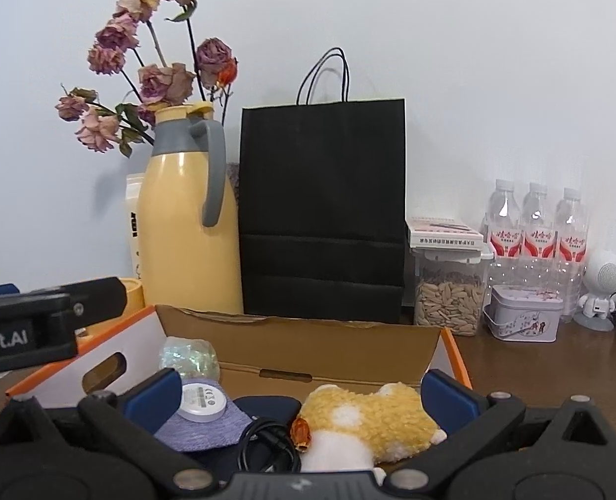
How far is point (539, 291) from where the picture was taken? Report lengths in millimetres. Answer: That's 477 millimetres.
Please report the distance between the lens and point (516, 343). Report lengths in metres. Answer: It's roughly 0.451 metres from the lens.
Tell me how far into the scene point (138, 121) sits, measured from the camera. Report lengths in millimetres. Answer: Maybe 573 millimetres.
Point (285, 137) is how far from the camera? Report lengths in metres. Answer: I'd say 0.535 metres.
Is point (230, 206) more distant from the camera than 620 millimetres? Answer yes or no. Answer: No.
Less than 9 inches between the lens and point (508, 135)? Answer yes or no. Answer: No.
